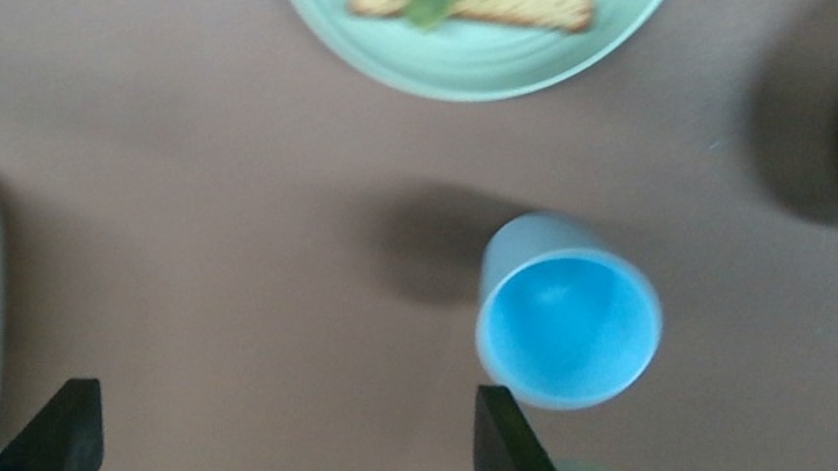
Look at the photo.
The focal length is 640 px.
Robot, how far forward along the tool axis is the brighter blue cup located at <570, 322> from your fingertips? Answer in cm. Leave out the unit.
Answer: 17.2
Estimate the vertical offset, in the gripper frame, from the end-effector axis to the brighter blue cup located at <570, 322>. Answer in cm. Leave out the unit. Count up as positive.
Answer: -3.0
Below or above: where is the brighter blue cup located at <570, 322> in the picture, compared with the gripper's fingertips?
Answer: above
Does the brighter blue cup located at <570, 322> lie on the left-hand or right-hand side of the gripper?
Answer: right
